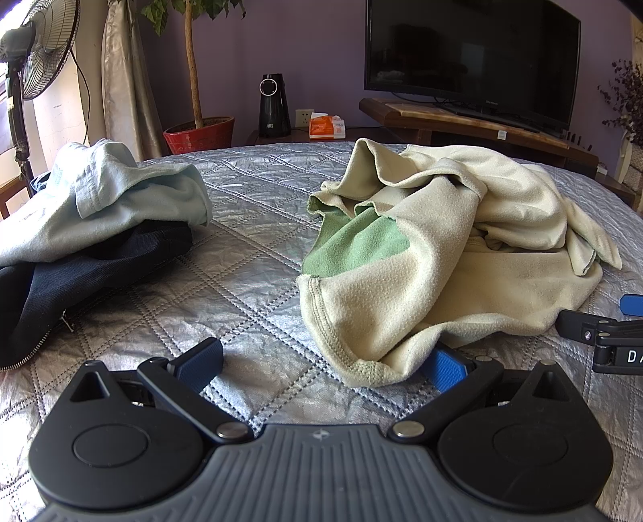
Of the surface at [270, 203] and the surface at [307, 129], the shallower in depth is the surface at [270, 203].
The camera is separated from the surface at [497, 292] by 174 mm.
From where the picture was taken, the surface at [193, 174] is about 224 mm away.
